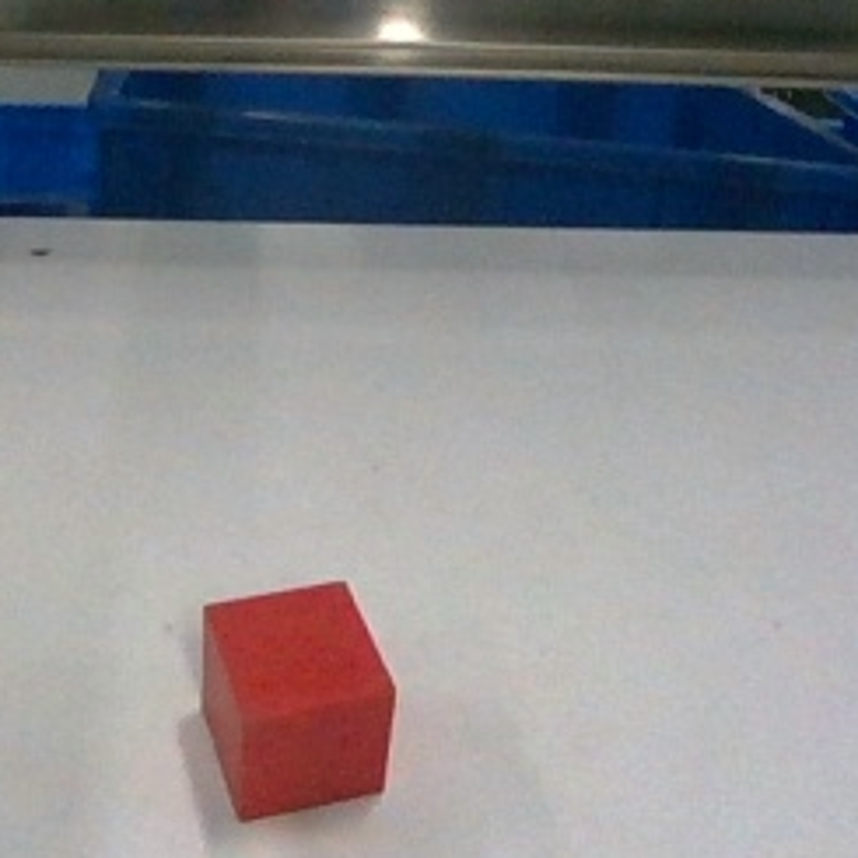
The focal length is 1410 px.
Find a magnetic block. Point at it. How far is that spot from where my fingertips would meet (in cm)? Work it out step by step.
Where the fingertips would meet: pixel (354, 609), depth ≈ 10.1 cm
Magnetic block: pixel (302, 702), depth ≈ 30.1 cm
Ahead = object depth - fingertip depth = 30.1 - 10.1 = 20.0 cm
Right of the fingertips ≈ 0.7 cm
Down from the fingertips ≈ 6.5 cm
Total distance = √(ahead² + right² + down²) = √(20.0² + 0.7² + 6.5²) = 21.0 cm
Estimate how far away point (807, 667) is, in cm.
35.8
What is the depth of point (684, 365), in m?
0.477
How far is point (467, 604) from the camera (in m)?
0.374
